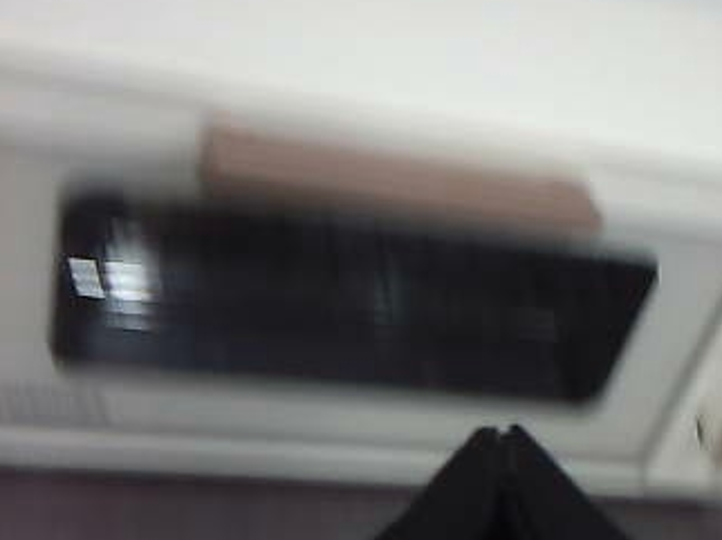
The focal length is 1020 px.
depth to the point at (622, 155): 0.349 m
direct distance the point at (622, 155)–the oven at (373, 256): 0.100 m
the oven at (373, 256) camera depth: 0.383 m
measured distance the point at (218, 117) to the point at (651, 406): 0.228 m
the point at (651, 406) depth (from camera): 0.436 m
